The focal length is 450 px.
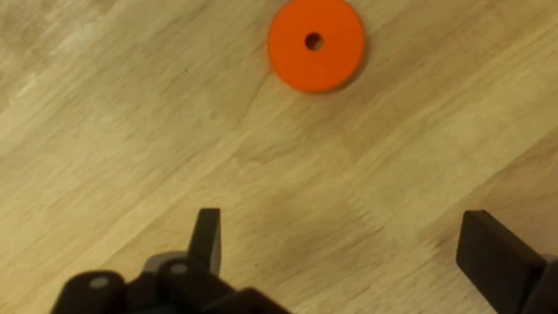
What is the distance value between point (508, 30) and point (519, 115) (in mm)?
34

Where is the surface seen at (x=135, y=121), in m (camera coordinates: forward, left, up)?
(0.190, 0.062, 0.015)

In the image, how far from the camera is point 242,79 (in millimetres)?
187

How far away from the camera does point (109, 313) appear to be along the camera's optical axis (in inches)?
3.77

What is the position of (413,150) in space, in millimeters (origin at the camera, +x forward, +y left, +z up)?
(191, -56, 3)

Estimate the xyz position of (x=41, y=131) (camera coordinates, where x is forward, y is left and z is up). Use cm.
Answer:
(19.1, 10.4, 1.1)

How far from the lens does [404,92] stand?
18.8cm

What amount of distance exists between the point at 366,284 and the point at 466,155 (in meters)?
0.070

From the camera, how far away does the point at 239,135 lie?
0.190 m

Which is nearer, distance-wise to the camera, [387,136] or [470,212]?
[470,212]

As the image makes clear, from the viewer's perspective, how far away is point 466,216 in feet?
0.520

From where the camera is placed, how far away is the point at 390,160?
0.191 m

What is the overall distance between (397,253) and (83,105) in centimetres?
15.0

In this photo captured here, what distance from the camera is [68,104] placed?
189 millimetres

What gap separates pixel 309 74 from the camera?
180 mm

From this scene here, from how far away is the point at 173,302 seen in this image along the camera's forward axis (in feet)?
0.346

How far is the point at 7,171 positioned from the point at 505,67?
0.215 meters

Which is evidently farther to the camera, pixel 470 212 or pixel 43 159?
pixel 43 159

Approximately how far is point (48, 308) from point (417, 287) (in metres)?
0.169

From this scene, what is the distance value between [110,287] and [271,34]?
0.381 ft
